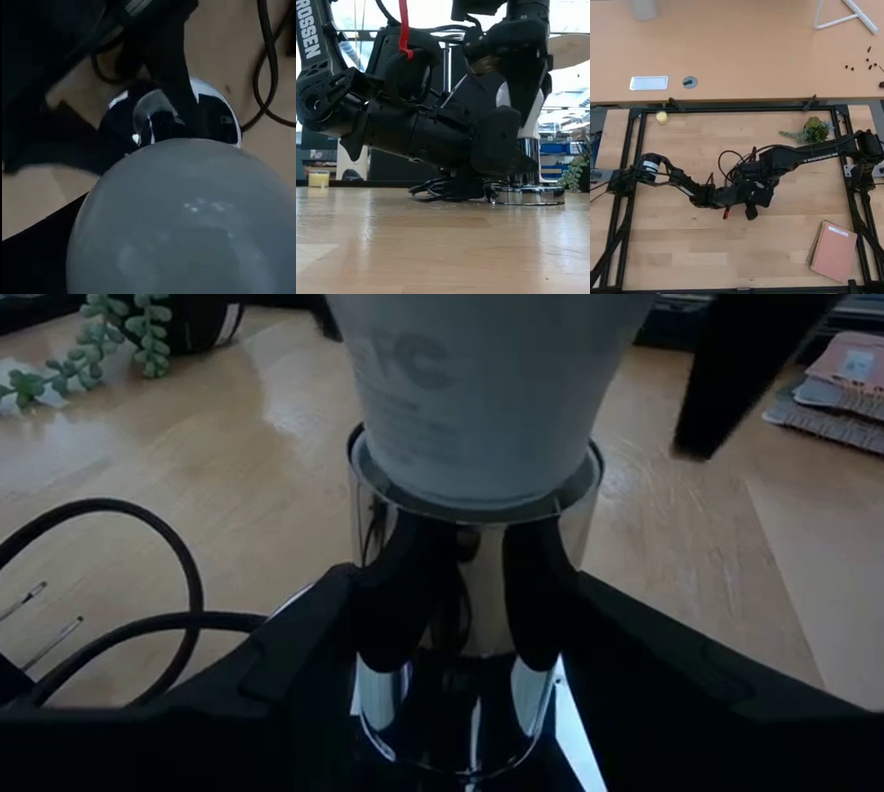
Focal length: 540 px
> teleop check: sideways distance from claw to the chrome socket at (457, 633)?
0.2cm to the left
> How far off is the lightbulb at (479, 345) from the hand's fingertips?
6.0cm
